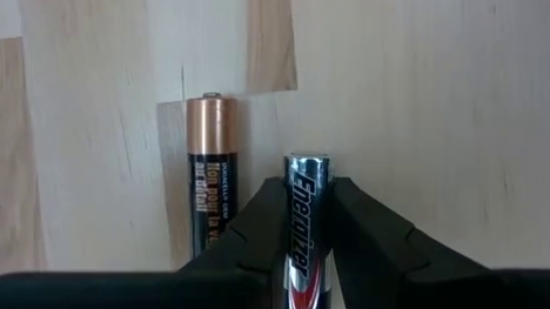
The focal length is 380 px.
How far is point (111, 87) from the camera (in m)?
0.108
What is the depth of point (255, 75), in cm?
10.2
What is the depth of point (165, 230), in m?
0.110
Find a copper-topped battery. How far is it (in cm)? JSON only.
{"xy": [212, 109], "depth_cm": 9.5}
